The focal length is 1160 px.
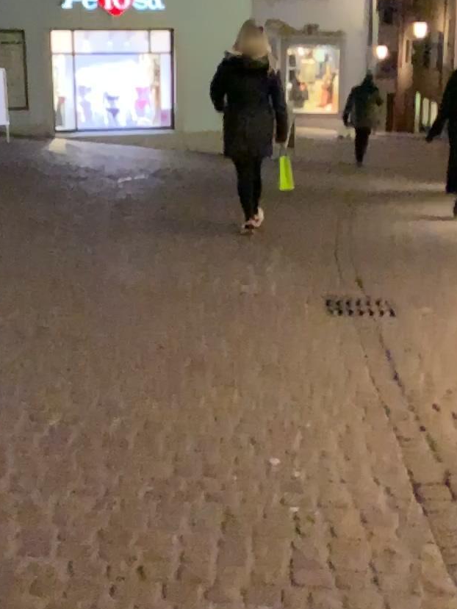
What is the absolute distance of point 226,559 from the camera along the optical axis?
2992mm

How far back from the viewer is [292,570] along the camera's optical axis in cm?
295

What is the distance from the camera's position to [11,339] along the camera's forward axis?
16.3 ft

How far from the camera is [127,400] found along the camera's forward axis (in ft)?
14.0

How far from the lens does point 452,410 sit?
14.0 feet

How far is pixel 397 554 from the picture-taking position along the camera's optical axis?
121 inches

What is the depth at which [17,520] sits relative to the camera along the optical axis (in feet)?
10.3

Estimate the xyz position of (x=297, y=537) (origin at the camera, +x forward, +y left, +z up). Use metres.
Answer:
(3.14, -0.19, -0.64)

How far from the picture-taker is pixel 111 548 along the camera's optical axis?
9.91ft

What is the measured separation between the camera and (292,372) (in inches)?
186
